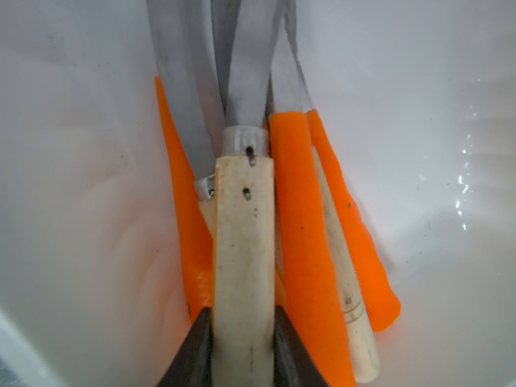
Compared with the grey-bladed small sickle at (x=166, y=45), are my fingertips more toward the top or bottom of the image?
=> Bottom.
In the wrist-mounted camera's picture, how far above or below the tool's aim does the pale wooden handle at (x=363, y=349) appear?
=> Down 33 millimetres.
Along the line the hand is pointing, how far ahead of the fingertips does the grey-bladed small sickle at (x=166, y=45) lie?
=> 34 millimetres.
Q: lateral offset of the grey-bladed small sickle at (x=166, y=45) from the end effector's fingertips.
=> Left 29 millimetres.
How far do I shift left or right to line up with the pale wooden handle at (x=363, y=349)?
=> Right 64 millimetres.
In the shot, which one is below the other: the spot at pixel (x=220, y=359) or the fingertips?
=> The spot at pixel (x=220, y=359).
